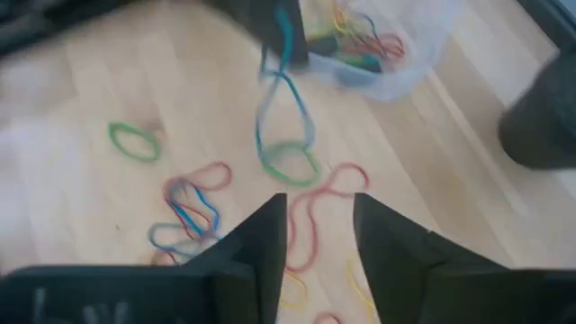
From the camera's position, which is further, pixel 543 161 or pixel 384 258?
pixel 543 161

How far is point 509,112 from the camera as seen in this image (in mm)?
311

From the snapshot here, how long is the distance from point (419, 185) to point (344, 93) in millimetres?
139

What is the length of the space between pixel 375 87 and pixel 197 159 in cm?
23.2

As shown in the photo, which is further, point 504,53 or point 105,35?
point 105,35

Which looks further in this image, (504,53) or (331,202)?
(504,53)

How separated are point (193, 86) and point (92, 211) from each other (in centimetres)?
19.2

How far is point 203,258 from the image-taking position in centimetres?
6.1

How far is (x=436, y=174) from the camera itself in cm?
32.5

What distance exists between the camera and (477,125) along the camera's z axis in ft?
1.10

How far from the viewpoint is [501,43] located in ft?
1.18

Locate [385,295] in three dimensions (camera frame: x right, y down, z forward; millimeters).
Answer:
(27, 36, 79)

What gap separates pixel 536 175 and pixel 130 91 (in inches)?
19.39

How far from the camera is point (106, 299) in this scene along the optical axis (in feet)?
0.11

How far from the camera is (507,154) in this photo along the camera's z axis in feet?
1.06

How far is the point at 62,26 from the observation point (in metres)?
0.40

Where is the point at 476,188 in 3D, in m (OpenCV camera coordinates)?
(0.209, 0.030, 0.318)
